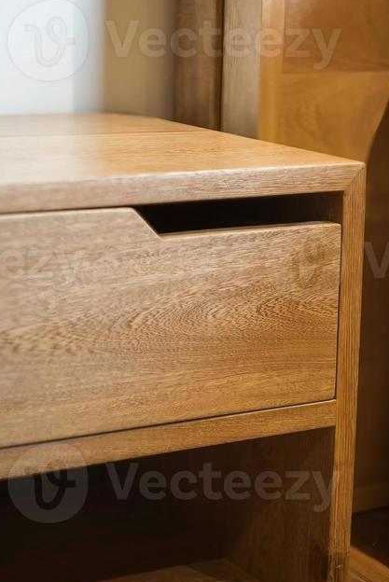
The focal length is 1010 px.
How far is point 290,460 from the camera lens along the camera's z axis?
1.01m

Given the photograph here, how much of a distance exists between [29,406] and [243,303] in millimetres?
198

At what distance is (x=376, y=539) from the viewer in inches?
47.5

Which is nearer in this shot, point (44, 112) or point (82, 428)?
point (82, 428)

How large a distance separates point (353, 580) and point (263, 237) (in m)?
0.47

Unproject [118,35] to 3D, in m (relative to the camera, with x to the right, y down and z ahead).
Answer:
(-0.09, -0.31, 1.23)

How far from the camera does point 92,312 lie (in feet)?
2.64

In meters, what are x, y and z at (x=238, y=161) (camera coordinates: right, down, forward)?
(0.04, -0.11, 0.87)

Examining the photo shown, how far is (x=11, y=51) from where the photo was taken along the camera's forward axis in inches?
46.6

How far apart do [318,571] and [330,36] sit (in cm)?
57

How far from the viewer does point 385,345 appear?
1.23 metres

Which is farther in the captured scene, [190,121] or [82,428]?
[190,121]

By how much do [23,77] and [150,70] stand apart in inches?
6.3

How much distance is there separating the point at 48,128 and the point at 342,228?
1.19 ft

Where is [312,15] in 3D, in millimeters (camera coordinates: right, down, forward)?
(130, -303, 1100)

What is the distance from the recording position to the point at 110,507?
126 cm

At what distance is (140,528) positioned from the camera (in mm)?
1201

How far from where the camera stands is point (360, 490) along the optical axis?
126 cm

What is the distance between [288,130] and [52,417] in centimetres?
47

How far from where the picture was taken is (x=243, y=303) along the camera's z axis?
0.86 meters
